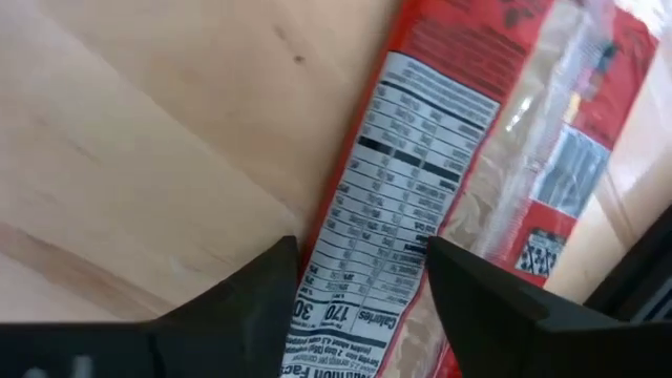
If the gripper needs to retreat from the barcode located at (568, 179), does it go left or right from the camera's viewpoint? Left
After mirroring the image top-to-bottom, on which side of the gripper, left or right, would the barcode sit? Right
